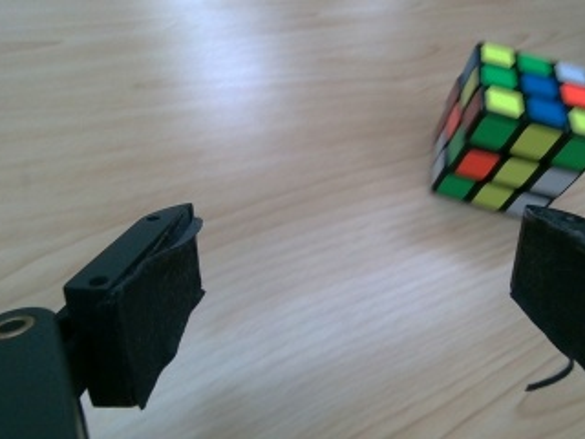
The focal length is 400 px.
Q1. What's the z-distance of the surface at (202, 363) from the camera (cm)? Roughly is fine. Tell me briefly.
A1. I'd say 15 centimetres.

Q2. What is the distance between the camera and the surface at (463, 357) (cm)? Roughly is fine. Tell me briefly.
A2. The surface at (463, 357) sits about 16 centimetres away.

Q3. Please tell me the depth of the surface at (260, 200) as seen from the camera. In cm, please. Roughly is fine. Tell me briefly.
A3. It's about 19 centimetres away.

Q4. What's the camera's distance to the surface at (52, 119) (cm)? Roughly is fine. Tell me briefly.
A4. I'd estimate 21 centimetres.

Q5. How far does the camera sit from the surface at (64, 108) (cm)? Roughly is fine. Tell me briefly.
A5. It's 22 centimetres away.

Q6. distance from camera to the surface at (309, 231) (cm)? Roughly is fine. Tell me briefly.
A6. I'd say 18 centimetres.

Q7. Depth of the surface at (245, 167) from the viewer (cm)? Roughly is fine. Tell me briefly.
A7. It's roughly 20 centimetres from the lens.

